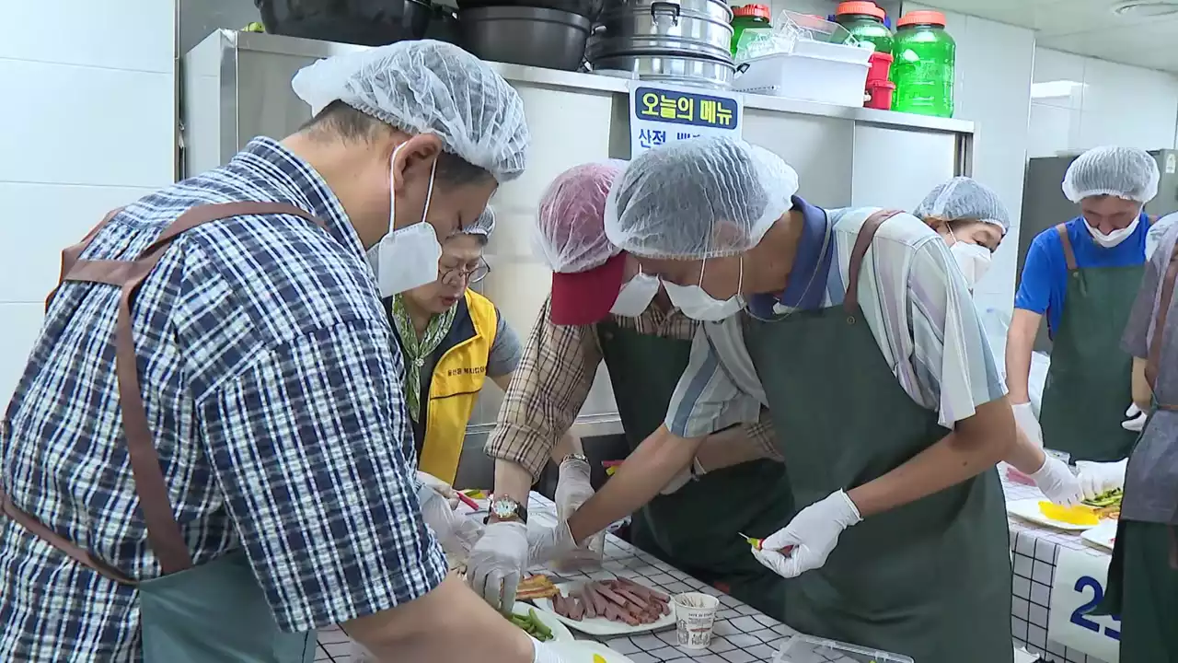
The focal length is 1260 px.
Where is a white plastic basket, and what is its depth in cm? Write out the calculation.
Position in the image: (810, 74)
Endpoints: (736, 75), (866, 72)
Span in pixels = sqrt((866 - 736)**2 + (75 - 72)**2) = 130 px
Physical span ~ 34.7 cm
Depth = focal length * physical span / span in pixels = 1260 * 34.7 / 130 = 336.3 cm
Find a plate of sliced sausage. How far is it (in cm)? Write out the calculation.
Position in the image: (610, 608)
Endpoints: (535, 602), (673, 611)
Span in pixels = sqrt((673 - 535)**2 + (611 - 602)**2) = 138 px
Physical span ~ 24.6 cm
Depth = focal length * physical span / span in pixels = 1260 * 24.6 / 138 = 224.6 cm
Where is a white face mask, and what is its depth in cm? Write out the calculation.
Position in the image: (405, 249)
Endpoints: (398, 293), (403, 143)
Span in pixels = sqrt((403 - 398)**2 + (293 - 143)**2) = 150 px
Physical span ~ 21.7 cm
Depth = focal length * physical span / span in pixels = 1260 * 21.7 / 150 = 182.3 cm
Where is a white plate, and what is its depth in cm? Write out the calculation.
Position in the image: (601, 621)
Endpoints: (537, 605), (673, 628)
Span in pixels = sqrt((673 - 537)**2 + (628 - 605)**2) = 138 px
Physical span ~ 24.0 cm
Depth = focal length * physical span / span in pixels = 1260 * 24.0 / 138 = 219.1 cm
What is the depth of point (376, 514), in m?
1.493
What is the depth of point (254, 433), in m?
1.461
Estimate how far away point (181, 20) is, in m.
3.080
